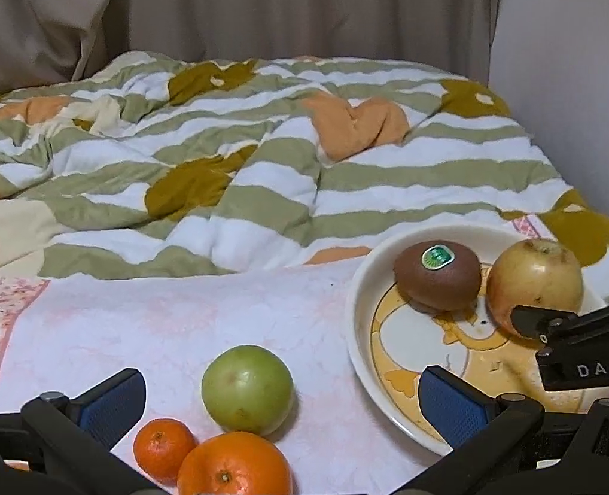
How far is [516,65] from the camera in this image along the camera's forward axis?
1.078 meters

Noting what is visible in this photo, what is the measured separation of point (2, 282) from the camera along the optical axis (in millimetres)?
368

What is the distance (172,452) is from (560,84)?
43.93 inches

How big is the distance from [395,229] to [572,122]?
63.9 cm

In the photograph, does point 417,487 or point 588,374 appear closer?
point 417,487

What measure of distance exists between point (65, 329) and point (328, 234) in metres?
0.430

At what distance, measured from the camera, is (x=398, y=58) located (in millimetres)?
1369

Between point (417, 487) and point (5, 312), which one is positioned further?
point (5, 312)

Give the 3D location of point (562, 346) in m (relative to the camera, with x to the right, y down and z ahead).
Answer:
(0.117, 0.043, 0.175)

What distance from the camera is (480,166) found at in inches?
30.56

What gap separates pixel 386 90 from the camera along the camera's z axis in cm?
100.9

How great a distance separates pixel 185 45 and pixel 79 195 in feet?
2.485

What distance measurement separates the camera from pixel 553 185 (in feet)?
2.344

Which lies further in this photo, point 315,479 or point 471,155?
point 471,155

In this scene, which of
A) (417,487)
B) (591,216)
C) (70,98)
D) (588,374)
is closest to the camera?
(417,487)

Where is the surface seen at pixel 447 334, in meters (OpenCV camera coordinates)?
(0.100, 0.059, 0.297)

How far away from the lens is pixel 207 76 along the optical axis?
1.078 m

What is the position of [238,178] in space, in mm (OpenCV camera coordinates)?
(-101, -108, 683)

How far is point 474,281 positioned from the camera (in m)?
0.290

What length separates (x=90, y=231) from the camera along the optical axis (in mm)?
660

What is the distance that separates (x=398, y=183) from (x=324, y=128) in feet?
0.552

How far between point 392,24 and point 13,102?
44.24 inches

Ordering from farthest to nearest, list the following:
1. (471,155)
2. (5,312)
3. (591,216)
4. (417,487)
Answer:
(471,155)
(591,216)
(5,312)
(417,487)
